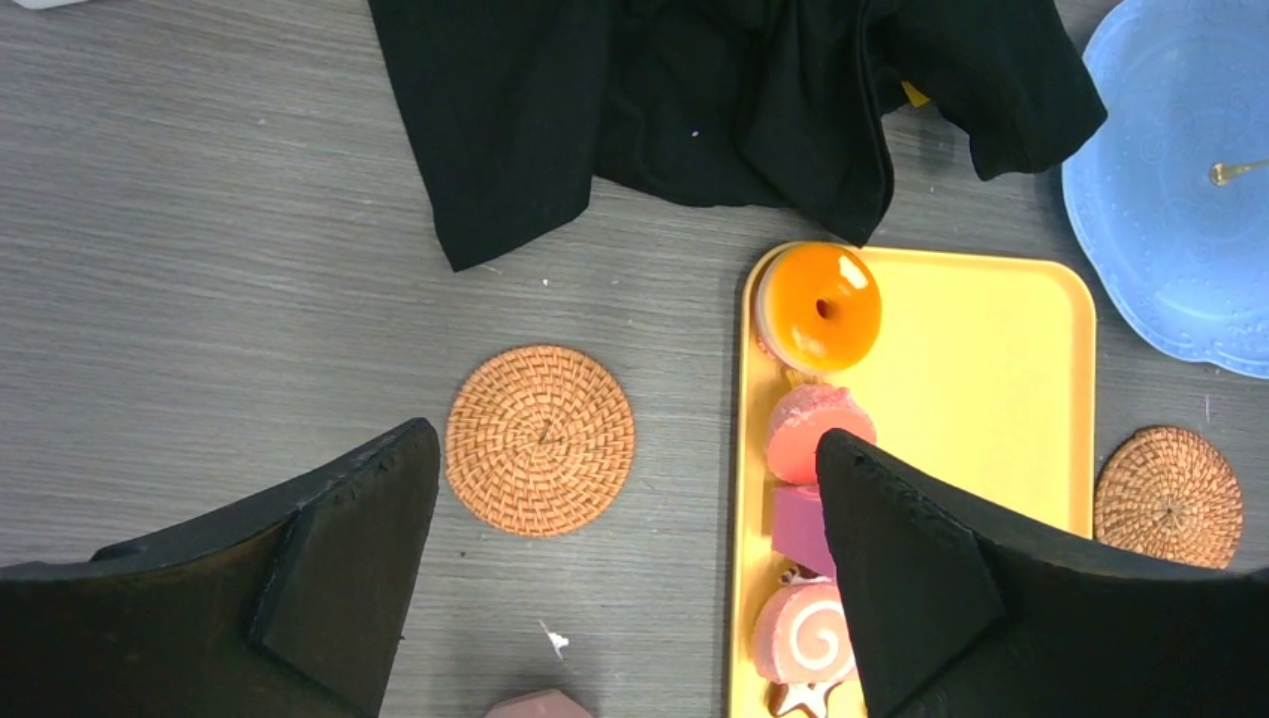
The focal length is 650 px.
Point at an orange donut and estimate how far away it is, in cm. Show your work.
Pixel: (817, 310)
Edge pixels: (818, 243), (818, 374)
Apparent span = 374 - 243 = 131 px
Actual span ~ 6.8 cm
Distance from the camera = focal length * actual span / apparent span = 650 * 6.8 / 131 = 33.7 cm
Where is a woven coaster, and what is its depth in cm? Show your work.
Pixel: (539, 433)
Edge pixels: (540, 346), (540, 534)
Apparent span = 534 - 346 = 188 px
Actual span ~ 9.7 cm
Distance from the camera = focal length * actual span / apparent span = 650 * 9.7 / 188 = 33.5 cm
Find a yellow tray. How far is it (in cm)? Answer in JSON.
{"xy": [971, 380], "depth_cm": 37.9}
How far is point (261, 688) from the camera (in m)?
0.080
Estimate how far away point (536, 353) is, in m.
0.334
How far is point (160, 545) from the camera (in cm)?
7.7
